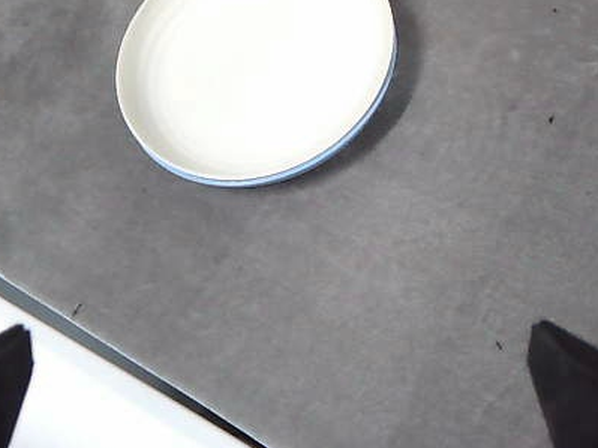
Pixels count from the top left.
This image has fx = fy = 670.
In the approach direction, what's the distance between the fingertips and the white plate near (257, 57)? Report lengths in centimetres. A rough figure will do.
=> 40 cm
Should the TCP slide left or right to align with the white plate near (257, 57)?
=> Left
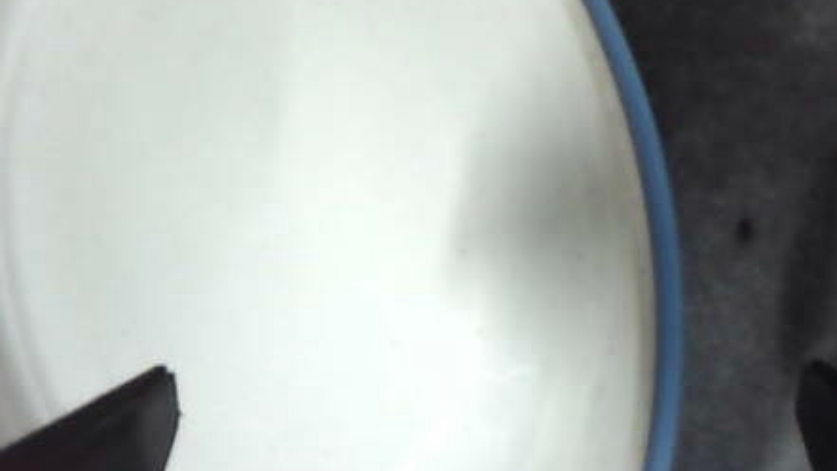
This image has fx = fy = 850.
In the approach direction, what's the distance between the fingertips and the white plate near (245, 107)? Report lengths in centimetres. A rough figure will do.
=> 7 cm
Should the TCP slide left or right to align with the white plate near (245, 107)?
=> Left
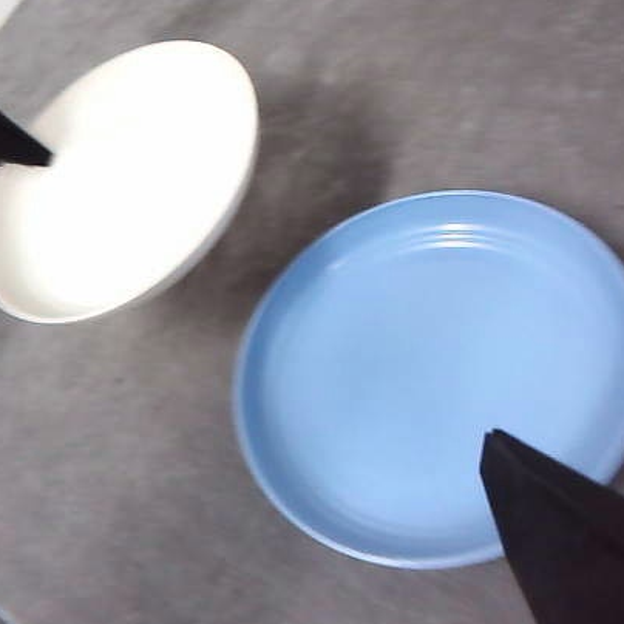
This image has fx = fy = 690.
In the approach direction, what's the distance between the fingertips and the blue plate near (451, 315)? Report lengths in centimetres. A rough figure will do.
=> 23 cm
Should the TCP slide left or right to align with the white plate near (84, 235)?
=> Left
